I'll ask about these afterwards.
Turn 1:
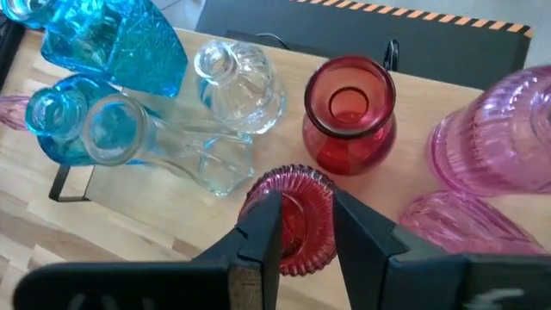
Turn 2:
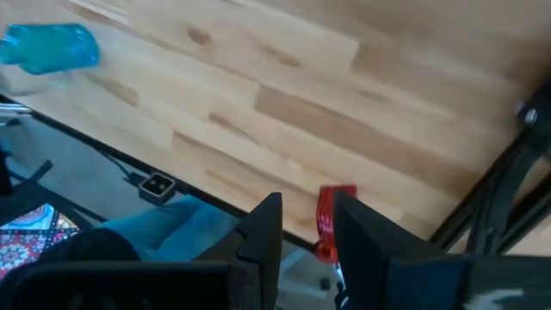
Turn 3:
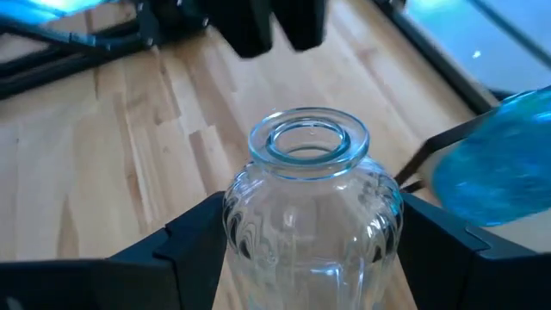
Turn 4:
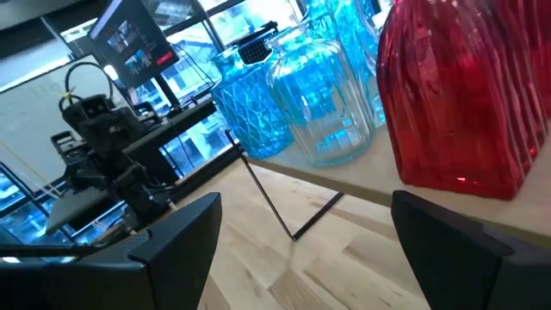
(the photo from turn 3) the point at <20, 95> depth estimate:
501 mm.
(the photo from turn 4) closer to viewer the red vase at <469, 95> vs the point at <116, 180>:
The red vase at <469, 95>.
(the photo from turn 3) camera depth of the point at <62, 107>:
482 mm.
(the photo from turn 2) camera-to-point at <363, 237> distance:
73 mm.
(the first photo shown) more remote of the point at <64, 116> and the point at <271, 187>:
The point at <64, 116>.
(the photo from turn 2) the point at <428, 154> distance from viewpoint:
349 mm.
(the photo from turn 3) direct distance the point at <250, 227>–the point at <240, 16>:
61 mm.
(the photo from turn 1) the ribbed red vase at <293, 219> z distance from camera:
106 mm.
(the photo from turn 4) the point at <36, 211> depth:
2807 mm.
